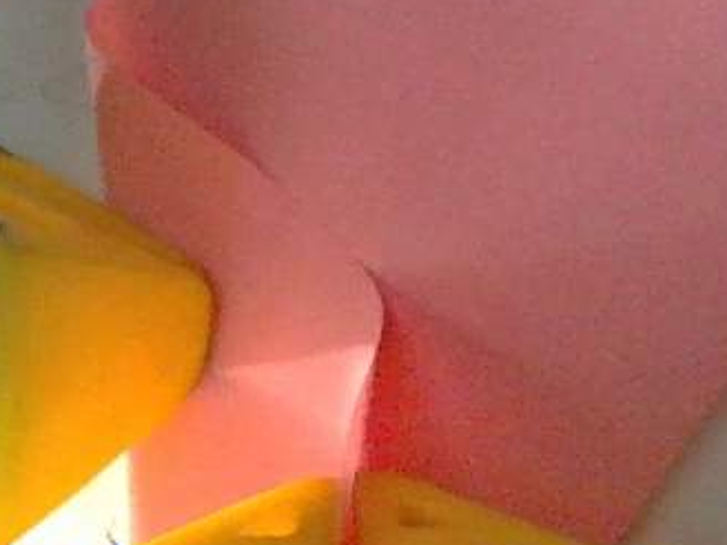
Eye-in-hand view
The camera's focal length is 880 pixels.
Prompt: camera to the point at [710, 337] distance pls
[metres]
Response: 0.081 m

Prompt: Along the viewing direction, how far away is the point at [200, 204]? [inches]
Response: 4.6 in

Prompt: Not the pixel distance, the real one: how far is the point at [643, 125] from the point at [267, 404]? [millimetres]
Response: 55 mm

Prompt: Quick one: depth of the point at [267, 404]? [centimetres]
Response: 10.9 cm

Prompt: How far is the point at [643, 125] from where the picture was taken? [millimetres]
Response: 84 mm

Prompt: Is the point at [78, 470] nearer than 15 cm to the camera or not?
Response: yes

